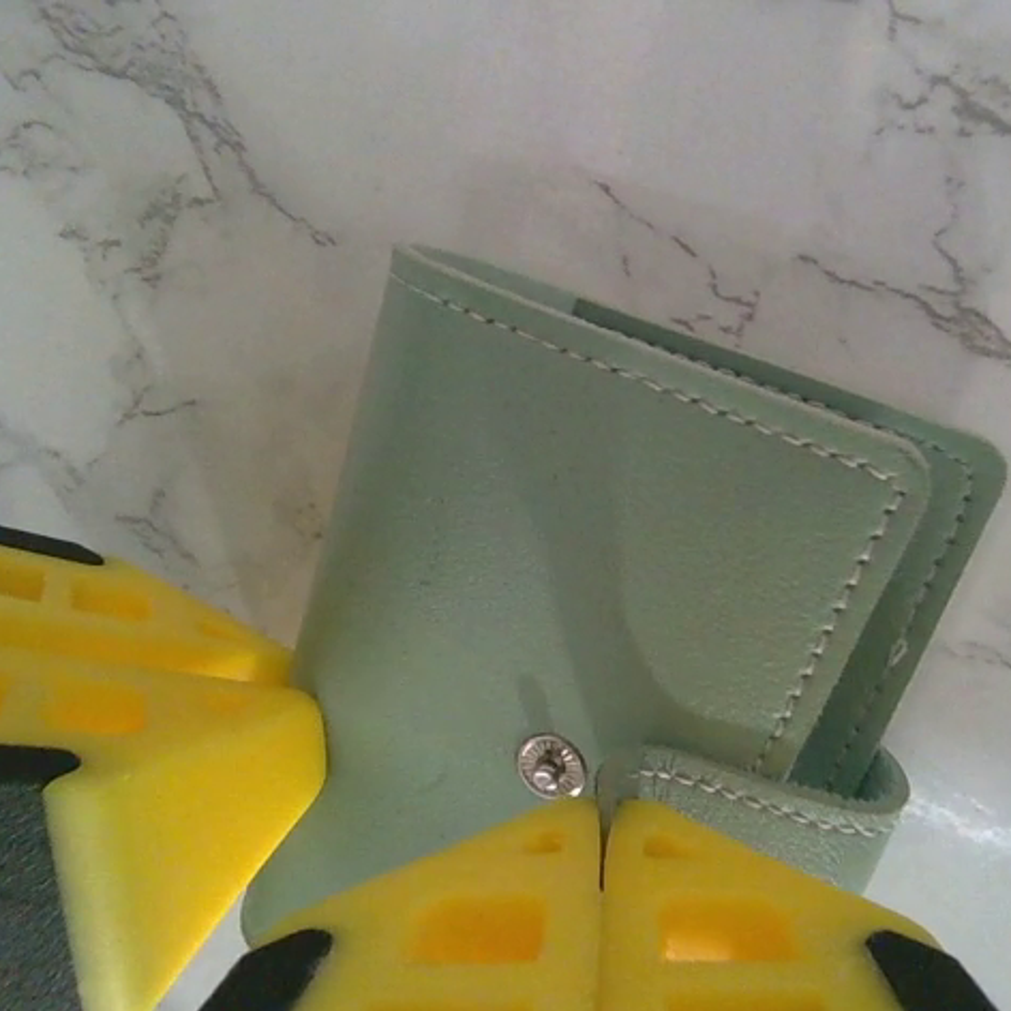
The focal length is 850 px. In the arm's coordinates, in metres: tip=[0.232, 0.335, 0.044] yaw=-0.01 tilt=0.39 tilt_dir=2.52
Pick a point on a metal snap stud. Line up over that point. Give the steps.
Metal snap stud: at (551, 770)
Going straight down, the gripper lands at: (620, 816)
Error right in the image ≈ -0.009 m
Error up in the image ≈ 0.004 m
Image right, in the arm's axes = (cos(yaw), sin(yaw)) = (cos(-0.01), sin(-0.01)) = (1.000, -0.010)
Image up, in the arm's axes = (-sin(yaw), cos(yaw)) = (0.010, 1.000)
Move = error right · image right + error up · image up = -0.009 · (1.000, -0.010) + 0.004 · (0.010, 1.000) = (-0.009, 0.004) m
Goal = tip + move = (0.232, 0.335) + (-0.009, 0.004) = (0.223, 0.339) m
Length of the move = √((-0.009)² + 0.004²) = 0.010 m
Lined up before moving (within 0.02 m)? 0.010 < 0.02, so yes
